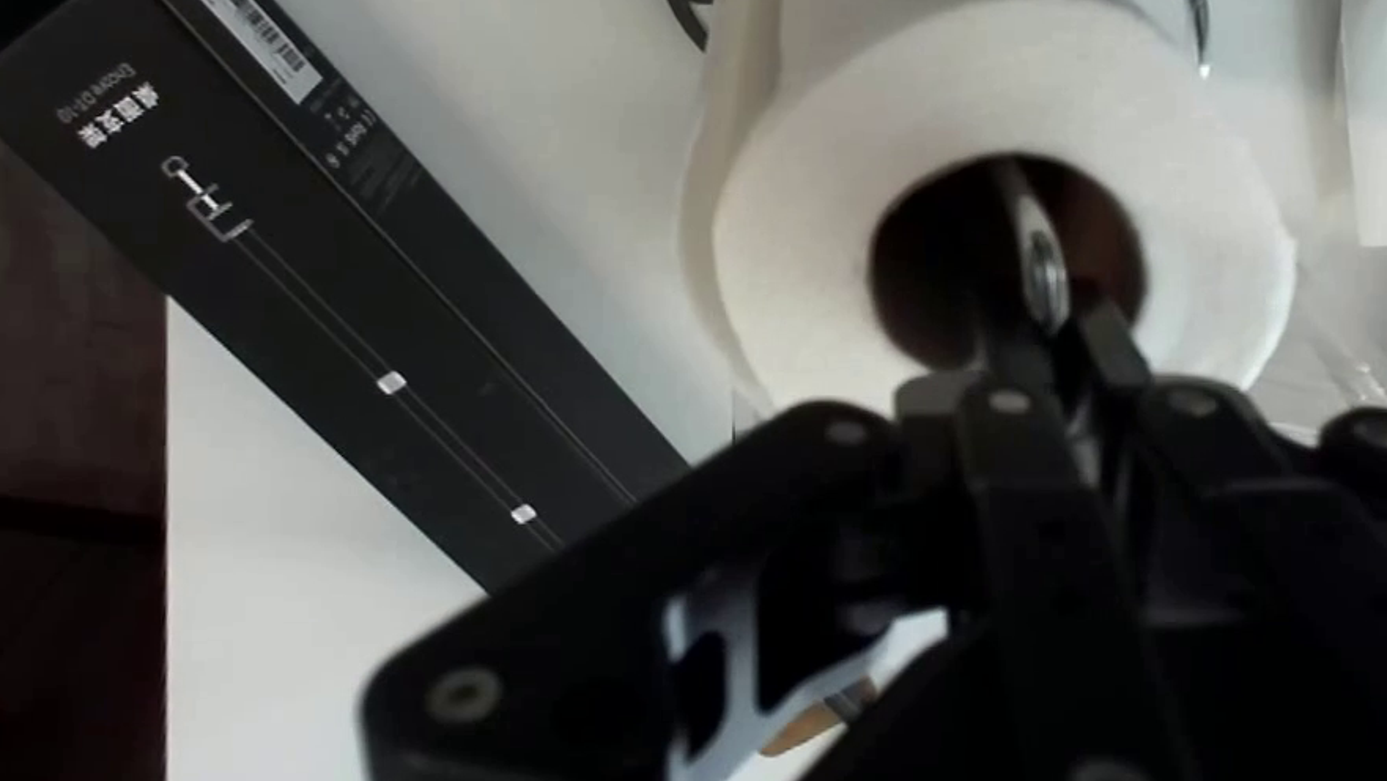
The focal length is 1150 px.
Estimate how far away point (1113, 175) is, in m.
0.169
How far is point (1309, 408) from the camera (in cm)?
42.1
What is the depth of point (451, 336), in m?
0.476
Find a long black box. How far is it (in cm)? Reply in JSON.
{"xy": [172, 103], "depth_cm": 42.4}
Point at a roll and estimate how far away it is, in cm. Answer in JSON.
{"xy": [928, 44], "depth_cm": 16.1}
